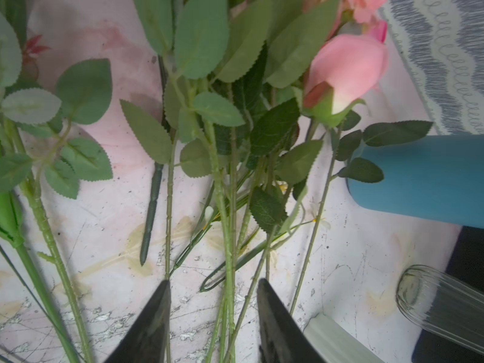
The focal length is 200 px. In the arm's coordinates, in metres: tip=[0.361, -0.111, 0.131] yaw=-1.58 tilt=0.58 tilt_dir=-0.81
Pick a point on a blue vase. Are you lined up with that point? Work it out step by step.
Blue vase: pixel (445, 182)
Where the gripper would land: (167, 227)
Error right in the image ≈ 0.254 m
Error up in the image ≈ 0.035 m
Image right, in the arm's axes = (cos(yaw), sin(yaw)) = (cos(-1.58), sin(-1.58)) = (-0.009, -1.000)
Image up, in the arm's axes = (-sin(yaw), cos(yaw)) = (1.000, -0.009)
Move = error right · image right + error up · image up = 0.254 · (-0.009, -1.000) + 0.035 · (1.000, -0.009) = (0.033, -0.254) m
Target = tip + move = (0.361, -0.111) + (0.033, -0.254) = (0.394, -0.365) m
Length of the move = √(0.033² + (-0.254)²) = 0.256 m
Lined up (within 0.02 m)? 0.256 ≥ 0.02, so no
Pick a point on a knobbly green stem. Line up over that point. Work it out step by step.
Knobbly green stem: pixel (320, 213)
Where the gripper would land: (167, 227)
Error right in the image ≈ 0.200 m
Error up in the image ≈ -0.009 m (measured parallel to the ground, though from here the point appears above the landing spot)
Image right, in the arm's axes = (cos(yaw), sin(yaw)) = (cos(-1.58), sin(-1.58)) = (-0.009, -1.000)
Image up, in the arm's axes = (-sin(yaw), cos(yaw)) = (1.000, -0.009)
Move = error right · image right + error up · image up = 0.200 · (-0.009, -1.000) + (-0.009) · (1.000, -0.009) = (-0.011, -0.200) m
Target = tip + move = (0.361, -0.111) + (-0.011, -0.200) = (0.350, -0.311) m
Length of the move = √((-0.011)² + (-0.200)²) = 0.200 m
Already lined up (within 0.02 m)? 0.200 ≥ 0.02, so no
